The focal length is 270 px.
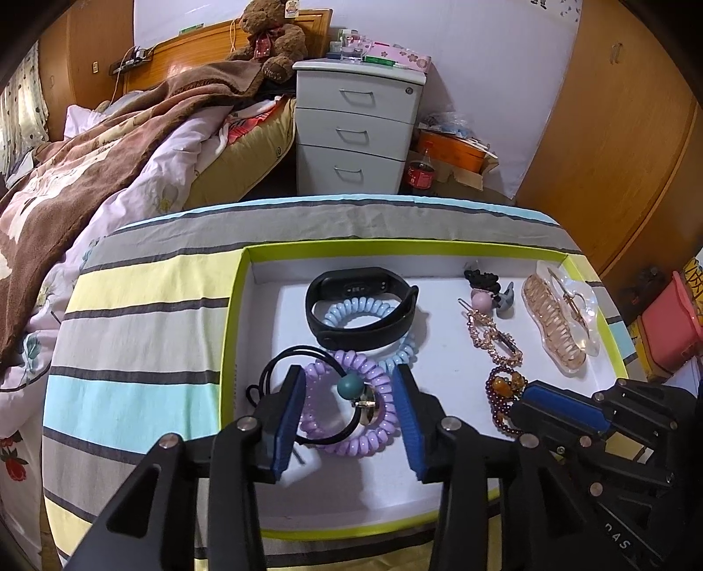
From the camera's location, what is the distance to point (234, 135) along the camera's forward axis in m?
0.58

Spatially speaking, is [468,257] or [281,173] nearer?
[468,257]

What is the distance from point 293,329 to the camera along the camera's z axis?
157 millimetres

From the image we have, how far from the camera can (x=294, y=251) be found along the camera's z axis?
15.9 cm

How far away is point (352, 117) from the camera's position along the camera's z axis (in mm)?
700

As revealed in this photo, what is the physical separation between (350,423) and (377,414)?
14 millimetres

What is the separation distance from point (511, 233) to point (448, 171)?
862 millimetres

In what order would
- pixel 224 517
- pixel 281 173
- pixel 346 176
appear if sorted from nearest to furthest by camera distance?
pixel 224 517 < pixel 346 176 < pixel 281 173

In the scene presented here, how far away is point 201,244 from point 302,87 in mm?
762

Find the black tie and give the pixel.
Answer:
(281,374)

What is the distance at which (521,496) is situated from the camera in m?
0.04

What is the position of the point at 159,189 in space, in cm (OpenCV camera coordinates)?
(-32.8, -19.7, 35.6)

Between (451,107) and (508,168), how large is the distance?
42.4 cm

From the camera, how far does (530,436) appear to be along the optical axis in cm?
6.4

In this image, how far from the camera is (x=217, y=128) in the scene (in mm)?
552

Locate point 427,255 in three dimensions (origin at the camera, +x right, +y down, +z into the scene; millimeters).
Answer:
(55, -32, 177)

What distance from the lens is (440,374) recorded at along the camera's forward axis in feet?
0.49

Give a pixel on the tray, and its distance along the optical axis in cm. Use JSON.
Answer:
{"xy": [229, 334], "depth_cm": 12.1}

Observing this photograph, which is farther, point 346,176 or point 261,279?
point 346,176
